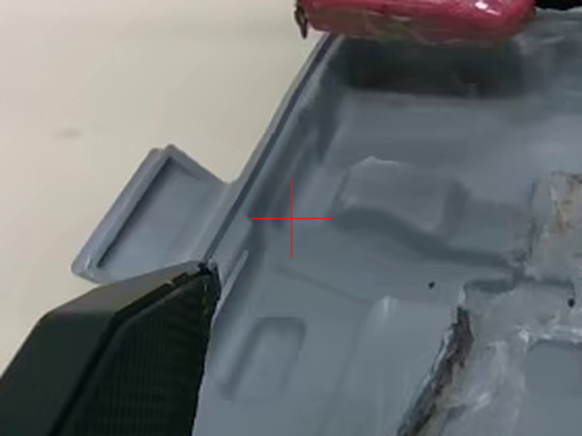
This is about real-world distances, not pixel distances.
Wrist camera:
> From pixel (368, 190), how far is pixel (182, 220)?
4.5cm
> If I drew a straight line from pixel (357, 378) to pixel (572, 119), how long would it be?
10.2cm
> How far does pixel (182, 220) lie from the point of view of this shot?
20.2cm
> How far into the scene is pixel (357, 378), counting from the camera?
17.2cm
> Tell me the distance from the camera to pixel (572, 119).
22.1cm
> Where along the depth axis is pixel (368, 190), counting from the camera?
20.5cm
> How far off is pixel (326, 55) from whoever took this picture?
23.6cm
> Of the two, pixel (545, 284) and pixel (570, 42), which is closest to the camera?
pixel (545, 284)
